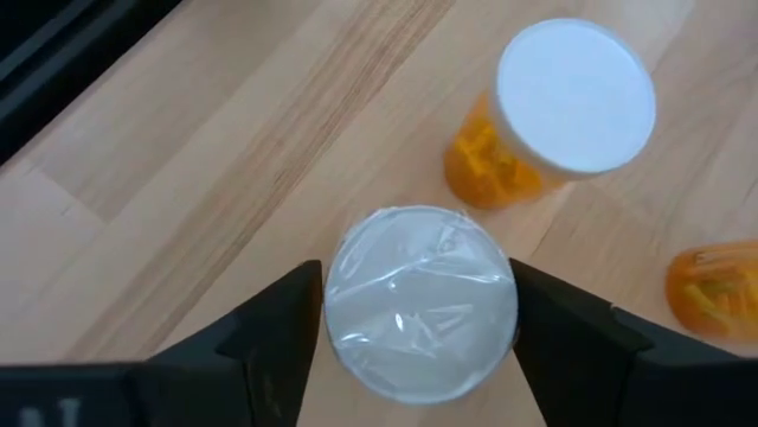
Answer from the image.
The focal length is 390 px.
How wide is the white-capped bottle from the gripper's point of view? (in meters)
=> Measured across, the white-capped bottle comes to 0.046m.
